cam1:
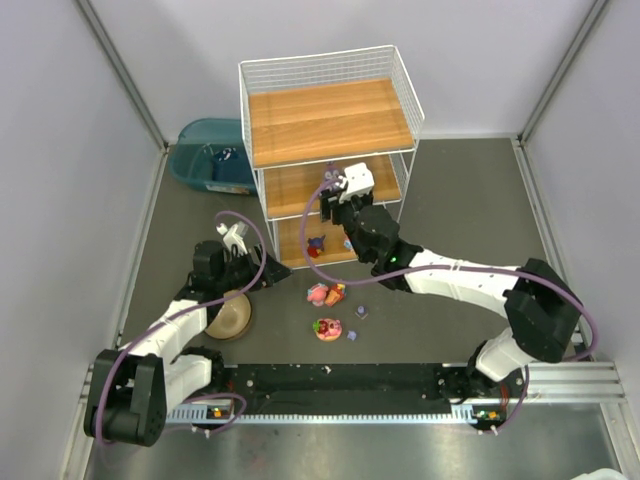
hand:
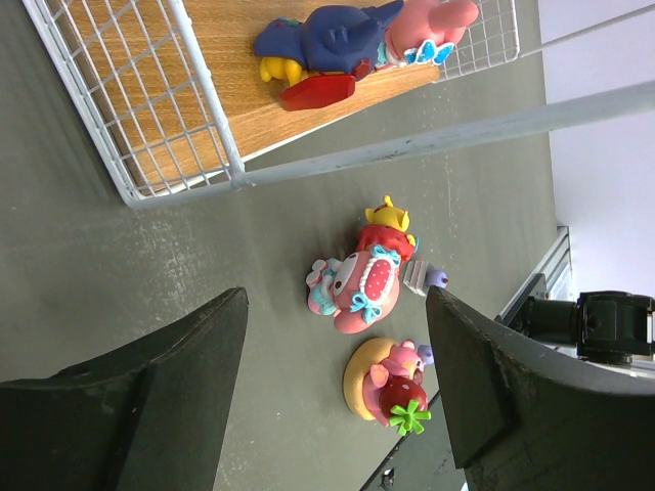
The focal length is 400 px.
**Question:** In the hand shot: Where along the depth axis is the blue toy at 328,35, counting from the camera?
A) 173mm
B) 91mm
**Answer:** A) 173mm

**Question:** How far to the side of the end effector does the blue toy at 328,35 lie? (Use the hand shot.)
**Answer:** 4mm left

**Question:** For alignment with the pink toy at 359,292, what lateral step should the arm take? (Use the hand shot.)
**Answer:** 13mm right

